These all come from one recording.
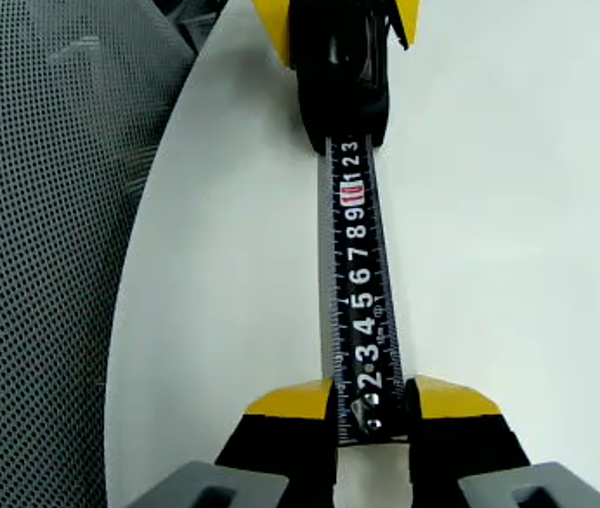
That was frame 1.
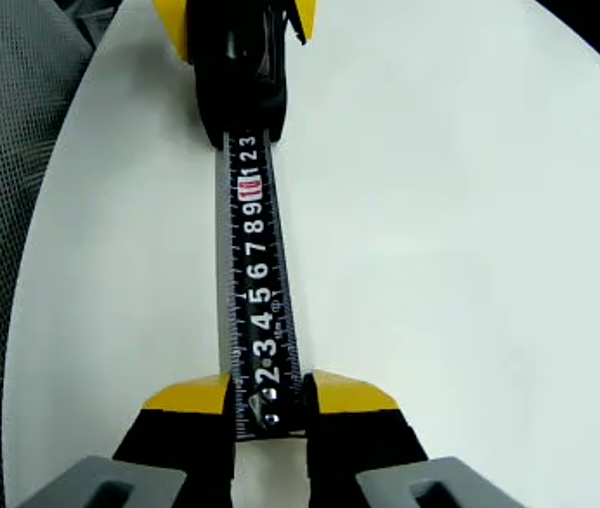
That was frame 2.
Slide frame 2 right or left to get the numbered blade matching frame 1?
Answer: right
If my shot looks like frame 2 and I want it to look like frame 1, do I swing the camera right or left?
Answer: left
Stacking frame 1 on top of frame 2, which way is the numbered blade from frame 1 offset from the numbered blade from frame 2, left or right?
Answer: right
